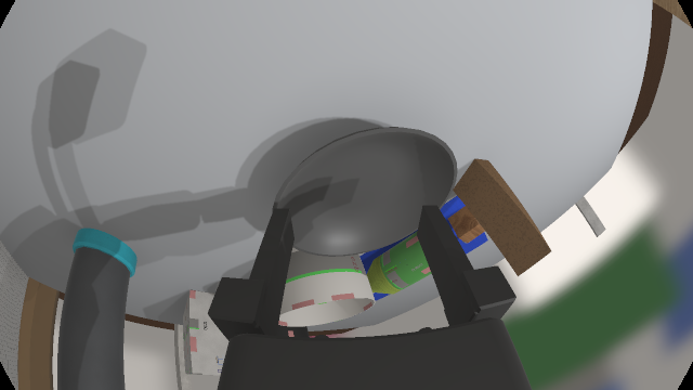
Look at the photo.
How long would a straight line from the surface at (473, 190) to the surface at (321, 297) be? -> 18.7 cm
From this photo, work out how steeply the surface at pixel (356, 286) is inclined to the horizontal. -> 89 deg
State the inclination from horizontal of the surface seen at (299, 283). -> 89 deg
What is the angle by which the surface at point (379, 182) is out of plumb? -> 90 deg
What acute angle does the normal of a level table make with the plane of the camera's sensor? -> 38 deg
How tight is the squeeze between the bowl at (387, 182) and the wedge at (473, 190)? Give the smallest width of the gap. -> 5.0 cm
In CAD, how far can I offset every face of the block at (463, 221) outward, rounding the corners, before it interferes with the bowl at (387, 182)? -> 9.3 cm
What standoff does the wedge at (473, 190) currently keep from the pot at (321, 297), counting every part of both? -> 13.2 cm
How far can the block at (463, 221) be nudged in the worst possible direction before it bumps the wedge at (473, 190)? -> 3.8 cm
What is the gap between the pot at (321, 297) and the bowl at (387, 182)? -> 1.2 cm
